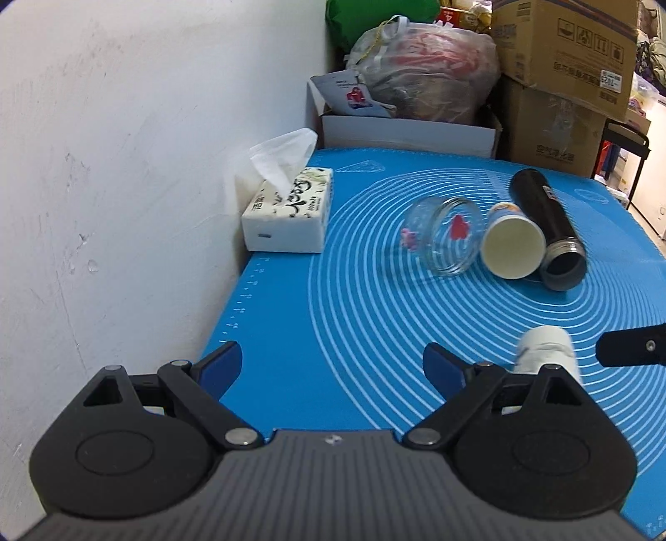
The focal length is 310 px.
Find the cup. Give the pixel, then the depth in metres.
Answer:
[543,348], 0.184 metres

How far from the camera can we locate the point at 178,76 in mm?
201

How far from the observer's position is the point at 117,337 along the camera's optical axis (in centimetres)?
17.8

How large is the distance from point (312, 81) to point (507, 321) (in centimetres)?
57.1

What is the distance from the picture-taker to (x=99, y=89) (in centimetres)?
12.9

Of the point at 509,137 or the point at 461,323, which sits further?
the point at 509,137

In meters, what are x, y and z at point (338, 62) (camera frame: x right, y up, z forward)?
(0.013, 0.615, 0.763)

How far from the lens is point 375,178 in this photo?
1.655 ft

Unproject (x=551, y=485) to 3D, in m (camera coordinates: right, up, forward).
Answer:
(0.041, -0.040, 0.037)

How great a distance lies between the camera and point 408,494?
0.043m

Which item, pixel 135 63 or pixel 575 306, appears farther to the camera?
pixel 575 306

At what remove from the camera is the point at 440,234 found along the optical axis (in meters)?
0.351

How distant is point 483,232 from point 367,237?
0.141 m

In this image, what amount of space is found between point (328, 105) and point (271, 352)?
56.8cm

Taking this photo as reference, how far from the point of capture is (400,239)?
37.4 cm

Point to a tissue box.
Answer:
(291,210)

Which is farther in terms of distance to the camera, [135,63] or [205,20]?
[205,20]

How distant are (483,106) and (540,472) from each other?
794mm

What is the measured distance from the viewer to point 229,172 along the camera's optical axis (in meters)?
0.324
